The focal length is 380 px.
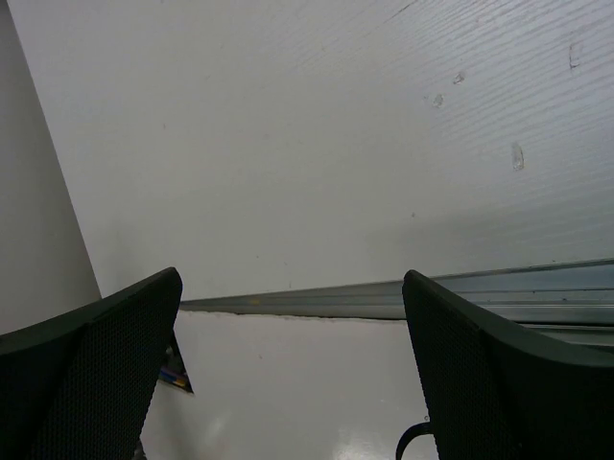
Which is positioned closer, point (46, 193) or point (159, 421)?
point (159, 421)

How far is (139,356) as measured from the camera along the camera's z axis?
0.372 ft

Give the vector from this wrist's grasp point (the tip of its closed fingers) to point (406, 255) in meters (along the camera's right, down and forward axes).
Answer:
(0.070, -0.004, 0.093)

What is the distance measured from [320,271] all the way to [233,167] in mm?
127

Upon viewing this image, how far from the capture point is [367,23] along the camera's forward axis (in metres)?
0.220

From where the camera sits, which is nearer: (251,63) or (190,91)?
(251,63)

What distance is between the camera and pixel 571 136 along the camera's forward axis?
168mm

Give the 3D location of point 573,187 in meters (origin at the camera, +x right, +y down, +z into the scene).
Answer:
(0.123, -0.023, 0.172)

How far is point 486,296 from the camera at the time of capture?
215 millimetres

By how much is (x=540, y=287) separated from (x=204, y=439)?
20.33 inches

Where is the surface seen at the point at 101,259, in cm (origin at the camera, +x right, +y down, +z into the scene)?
(-37.5, 4.3, 67.9)

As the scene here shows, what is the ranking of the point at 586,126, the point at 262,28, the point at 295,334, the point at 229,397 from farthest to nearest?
1. the point at 229,397
2. the point at 295,334
3. the point at 262,28
4. the point at 586,126

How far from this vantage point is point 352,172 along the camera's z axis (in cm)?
25.5

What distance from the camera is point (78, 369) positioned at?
8.3cm

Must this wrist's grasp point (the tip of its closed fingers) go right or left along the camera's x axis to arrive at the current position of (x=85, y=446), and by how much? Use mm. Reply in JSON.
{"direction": "left", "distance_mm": 45}

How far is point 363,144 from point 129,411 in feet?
0.641

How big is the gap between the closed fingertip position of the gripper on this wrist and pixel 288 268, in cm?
17.7

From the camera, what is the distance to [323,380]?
322mm

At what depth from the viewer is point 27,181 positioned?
2.593 feet

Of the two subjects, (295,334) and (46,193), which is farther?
(46,193)

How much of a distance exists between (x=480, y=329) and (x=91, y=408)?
0.094 m

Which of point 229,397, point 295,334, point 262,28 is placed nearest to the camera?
point 262,28

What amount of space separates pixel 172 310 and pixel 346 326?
6.83 inches

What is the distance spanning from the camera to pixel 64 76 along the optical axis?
57.8 cm

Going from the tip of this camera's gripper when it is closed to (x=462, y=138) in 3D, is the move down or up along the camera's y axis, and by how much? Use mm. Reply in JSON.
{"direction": "up", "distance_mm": 69}

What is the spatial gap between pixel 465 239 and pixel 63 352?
197 mm

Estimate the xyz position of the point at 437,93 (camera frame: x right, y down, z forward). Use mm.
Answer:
(71, -78, 203)
